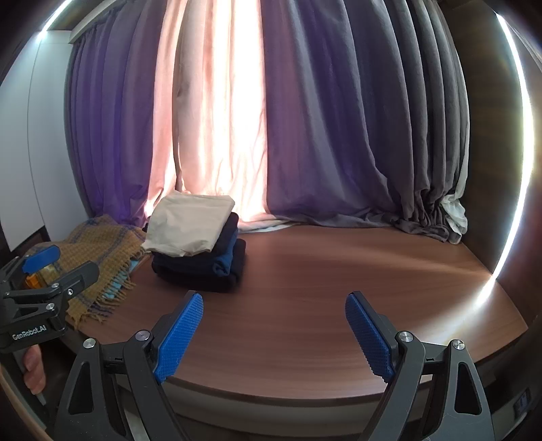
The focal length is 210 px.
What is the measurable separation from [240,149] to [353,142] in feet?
1.199

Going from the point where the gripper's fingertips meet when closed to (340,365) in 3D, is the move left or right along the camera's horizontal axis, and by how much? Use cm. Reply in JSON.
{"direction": "right", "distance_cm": 11.1}

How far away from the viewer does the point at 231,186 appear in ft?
2.291

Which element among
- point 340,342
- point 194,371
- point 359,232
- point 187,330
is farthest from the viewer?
point 359,232

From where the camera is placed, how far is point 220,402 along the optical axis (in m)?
0.218

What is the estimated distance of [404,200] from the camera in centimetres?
61.5

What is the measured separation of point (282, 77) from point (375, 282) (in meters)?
0.636

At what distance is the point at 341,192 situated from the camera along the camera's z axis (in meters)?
0.682

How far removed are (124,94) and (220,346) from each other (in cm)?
80.9

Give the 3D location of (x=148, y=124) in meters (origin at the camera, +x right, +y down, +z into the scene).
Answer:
(-0.460, -0.371, 0.589)

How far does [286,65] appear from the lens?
49.5 cm

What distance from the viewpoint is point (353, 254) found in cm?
58.4

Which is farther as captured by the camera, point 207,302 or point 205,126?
point 205,126

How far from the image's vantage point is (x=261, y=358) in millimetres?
303

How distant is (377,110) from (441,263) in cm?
51.2

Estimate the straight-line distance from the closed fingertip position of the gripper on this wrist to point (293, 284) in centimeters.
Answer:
38.8

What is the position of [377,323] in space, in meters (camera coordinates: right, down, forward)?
(0.045, 0.043, 0.079)

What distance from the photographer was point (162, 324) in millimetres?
77

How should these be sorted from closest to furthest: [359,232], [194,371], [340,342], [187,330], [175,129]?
1. [187,330]
2. [194,371]
3. [340,342]
4. [175,129]
5. [359,232]

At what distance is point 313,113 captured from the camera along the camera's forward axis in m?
0.548

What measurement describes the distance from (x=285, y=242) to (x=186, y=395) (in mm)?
540

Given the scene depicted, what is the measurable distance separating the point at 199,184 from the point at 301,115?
390 millimetres

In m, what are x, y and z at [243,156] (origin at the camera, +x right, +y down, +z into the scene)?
(-0.106, -0.231, 0.654)

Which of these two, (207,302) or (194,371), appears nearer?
(194,371)

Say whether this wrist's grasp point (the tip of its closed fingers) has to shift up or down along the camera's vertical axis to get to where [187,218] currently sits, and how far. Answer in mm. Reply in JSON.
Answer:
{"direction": "up", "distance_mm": 59}

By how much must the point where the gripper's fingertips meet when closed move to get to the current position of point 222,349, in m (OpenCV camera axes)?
(-0.093, 0.172, 0.180)

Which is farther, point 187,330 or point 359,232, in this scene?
point 359,232
